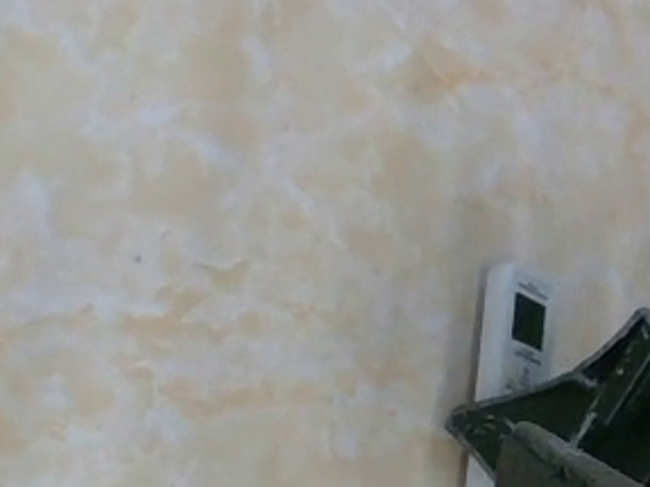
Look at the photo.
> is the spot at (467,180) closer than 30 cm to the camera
No.
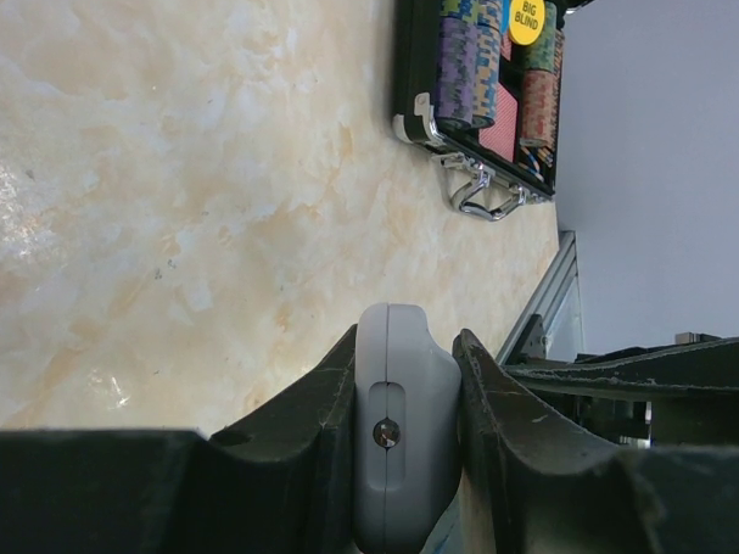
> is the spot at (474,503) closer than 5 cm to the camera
No.
